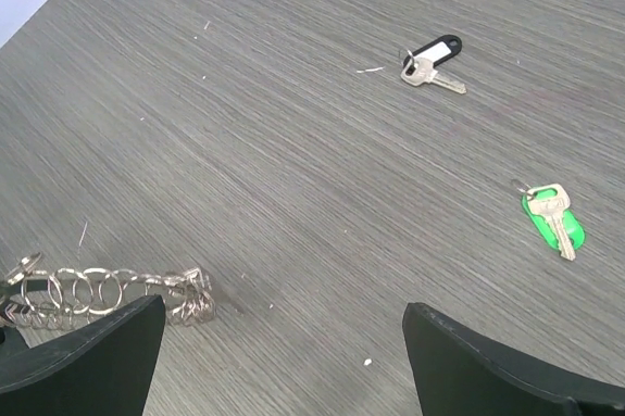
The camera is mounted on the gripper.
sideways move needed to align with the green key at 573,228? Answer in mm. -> 185 millimetres to the right
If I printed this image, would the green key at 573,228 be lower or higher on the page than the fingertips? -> higher
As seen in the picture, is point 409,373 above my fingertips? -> no
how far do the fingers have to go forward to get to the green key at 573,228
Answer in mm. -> 108 millimetres
